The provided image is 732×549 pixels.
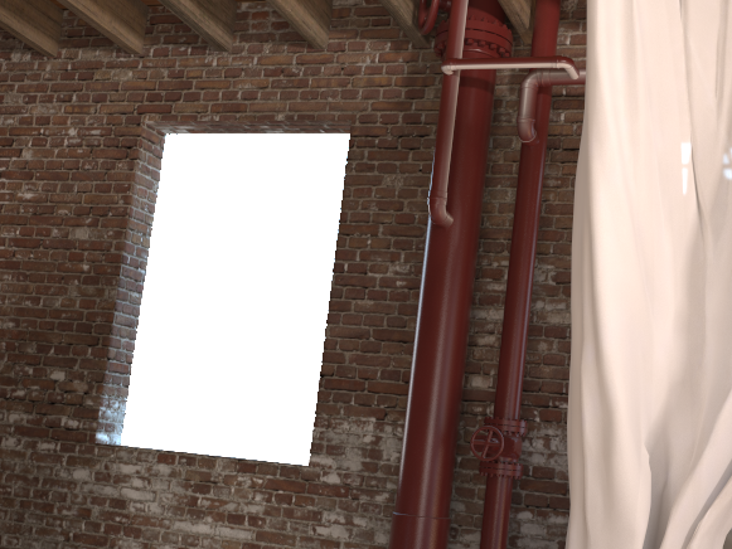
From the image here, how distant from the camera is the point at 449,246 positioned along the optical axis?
5.20 m

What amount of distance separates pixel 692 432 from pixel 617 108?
0.49 metres

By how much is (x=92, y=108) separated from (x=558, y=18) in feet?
9.21

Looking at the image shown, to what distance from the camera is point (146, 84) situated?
6478 mm

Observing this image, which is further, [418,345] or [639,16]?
[418,345]

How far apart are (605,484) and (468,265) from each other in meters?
3.70

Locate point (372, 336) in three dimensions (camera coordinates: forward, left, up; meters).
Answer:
(5.61, -0.04, -0.31)

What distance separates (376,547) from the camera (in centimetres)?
538

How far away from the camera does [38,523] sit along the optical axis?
6.20 m

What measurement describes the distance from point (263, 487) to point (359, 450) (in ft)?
1.83

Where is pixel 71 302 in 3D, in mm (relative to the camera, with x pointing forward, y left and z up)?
(6401, 1636, -163)

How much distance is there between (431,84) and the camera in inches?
226

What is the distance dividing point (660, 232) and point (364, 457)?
402 cm

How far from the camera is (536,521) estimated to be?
5088 mm

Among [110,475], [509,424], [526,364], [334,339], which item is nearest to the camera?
[509,424]

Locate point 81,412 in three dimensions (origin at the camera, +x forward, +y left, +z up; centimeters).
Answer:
(622, 154, -76)

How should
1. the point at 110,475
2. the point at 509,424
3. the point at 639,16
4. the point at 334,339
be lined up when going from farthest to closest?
the point at 110,475
the point at 334,339
the point at 509,424
the point at 639,16

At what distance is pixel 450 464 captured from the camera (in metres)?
5.09

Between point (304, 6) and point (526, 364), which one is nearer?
point (526, 364)

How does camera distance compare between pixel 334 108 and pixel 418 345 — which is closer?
pixel 418 345

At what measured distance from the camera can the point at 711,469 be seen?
4.89 feet

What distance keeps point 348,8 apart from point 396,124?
28.9 inches

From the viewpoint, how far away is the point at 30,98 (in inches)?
267
